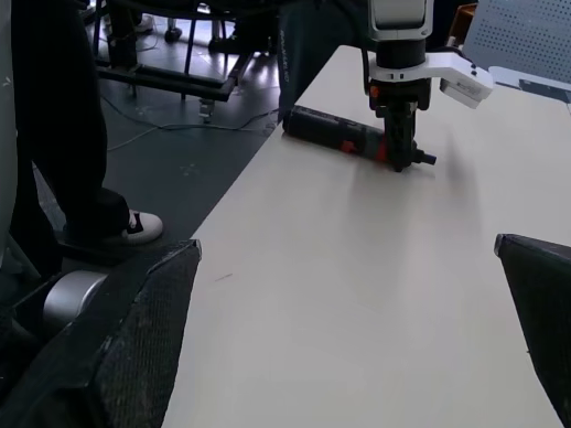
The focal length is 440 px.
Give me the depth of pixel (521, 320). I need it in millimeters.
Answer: About 90 mm
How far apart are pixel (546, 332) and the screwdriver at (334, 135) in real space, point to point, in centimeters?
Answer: About 39.9 cm
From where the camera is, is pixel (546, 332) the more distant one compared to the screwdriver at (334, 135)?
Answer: Nope
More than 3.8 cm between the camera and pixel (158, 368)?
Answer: Yep
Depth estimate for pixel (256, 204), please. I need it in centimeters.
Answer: About 39.0 cm
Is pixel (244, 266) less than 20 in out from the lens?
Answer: Yep
